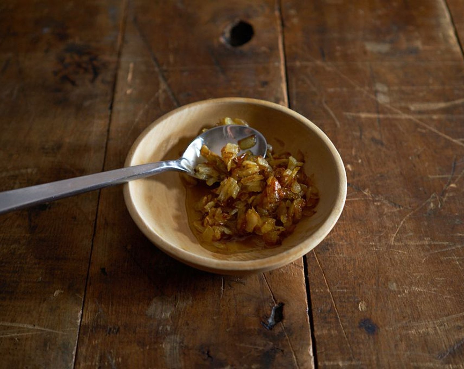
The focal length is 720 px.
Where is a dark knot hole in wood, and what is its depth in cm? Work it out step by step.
Pixel: (238, 33)
Endpoints: (223, 39), (252, 27)
Apparent size = sqrt((252 - 223)**2 + (39 - 27)**2) = 31 px
Real size ~ 2.4 cm
Distance from the camera = focal length * real size / apparent size = 720 * 2.4 / 31 = 55.7 cm
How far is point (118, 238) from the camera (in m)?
0.415
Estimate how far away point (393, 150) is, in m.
0.457
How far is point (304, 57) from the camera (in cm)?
51.9
